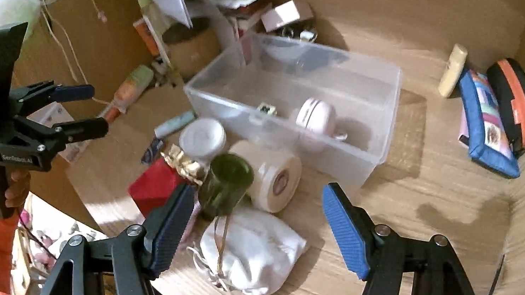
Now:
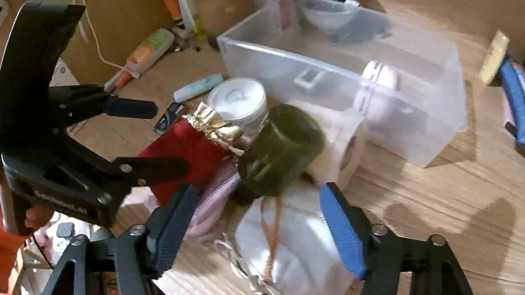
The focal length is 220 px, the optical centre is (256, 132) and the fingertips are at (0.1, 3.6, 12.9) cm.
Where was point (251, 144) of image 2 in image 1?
[204, 181]
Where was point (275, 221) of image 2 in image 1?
[223, 233]
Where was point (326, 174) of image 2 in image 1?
[259, 201]
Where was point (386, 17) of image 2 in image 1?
[334, 49]
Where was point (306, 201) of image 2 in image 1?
[247, 218]
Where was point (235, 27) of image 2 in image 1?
[200, 73]
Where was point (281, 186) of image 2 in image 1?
[229, 208]
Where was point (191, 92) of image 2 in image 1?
[169, 128]
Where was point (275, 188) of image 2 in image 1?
[222, 211]
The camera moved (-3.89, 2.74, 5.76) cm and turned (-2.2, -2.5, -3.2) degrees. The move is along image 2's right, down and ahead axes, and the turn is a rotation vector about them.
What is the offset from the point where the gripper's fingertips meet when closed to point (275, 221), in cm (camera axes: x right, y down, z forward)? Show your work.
Match in image 1: (223, 233)
Lens distortion: too large to triangulate
Depth by eye ≈ 13.6 cm
Right of the camera ≈ 1.2 cm
Down from the camera ≈ 5.8 cm
From the fingertips = (right, down, depth) - fingertips = (1.2, 5.8, 13.6) - (0.1, 3.6, 12.9) = (1.1, 2.2, 0.7) cm
Between the fingers? no
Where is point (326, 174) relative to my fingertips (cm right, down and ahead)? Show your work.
Match in image 1: (259, 201)
Lens distortion: small
With the camera's turn undone = (259, 201) rotated by (2.2, 2.5, 3.2) degrees = (265, 192)
Parallax in x = 265 - 326 = -61 px
Pixels from centre = 265 - 256 = 9 px
Depth = (focal length · move right - pixels from centre · move ahead) / parallax = (220 · (-3.89) - 9 · 5.76) / (-61) = (-855.8 - 51.84) / (-61) = -907.64 / (-61) = 14.9 cm
Right of the camera ≈ 5.0 cm
Down from the camera ≈ 3.0 cm
From the fingertips = (right, down, depth) - fingertips = (5.0, 3.0, 14.9) - (0.1, 3.6, 12.9) = (4.9, -0.6, 2.0) cm
Between the fingers? no
